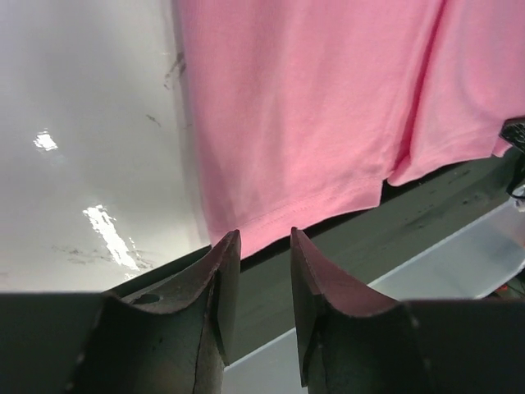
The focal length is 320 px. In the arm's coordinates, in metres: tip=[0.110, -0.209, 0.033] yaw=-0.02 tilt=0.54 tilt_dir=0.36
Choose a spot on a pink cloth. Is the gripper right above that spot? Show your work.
Pink cloth: at (317, 98)
Where the gripper would land: (243, 211)
Gap right in the image ~ 0.040 m
Gap up in the image ~ 0.052 m
Image right, in the arm's axes = (cos(yaw), sin(yaw)) = (cos(-0.02), sin(-0.02)) = (1.000, -0.020)
Image up, in the arm's axes = (-sin(yaw), cos(yaw)) = (0.020, 1.000)
Move = gap right * image right + gap up * image up = 0.040 * (1.000, -0.020) + 0.052 * (0.020, 1.000) = (0.041, 0.051) m
New position = tip + move = (0.110, -0.209) + (0.041, 0.051) = (0.151, -0.158) m
Length of the move = sqrt(0.041**2 + 0.051**2) = 0.065 m
Lined up (within 0.02 m)? 0.065 >= 0.02, so no
